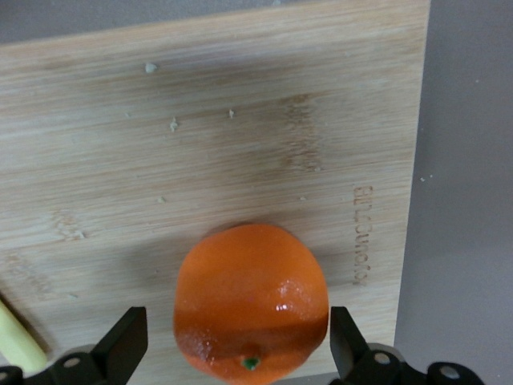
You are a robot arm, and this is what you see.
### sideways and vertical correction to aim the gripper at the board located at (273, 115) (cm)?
Right 1.7 cm, up 10.0 cm.

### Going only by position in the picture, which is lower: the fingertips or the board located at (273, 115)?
The fingertips.

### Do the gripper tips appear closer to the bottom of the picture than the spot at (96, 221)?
Yes.

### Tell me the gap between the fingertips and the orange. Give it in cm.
4.7 cm.

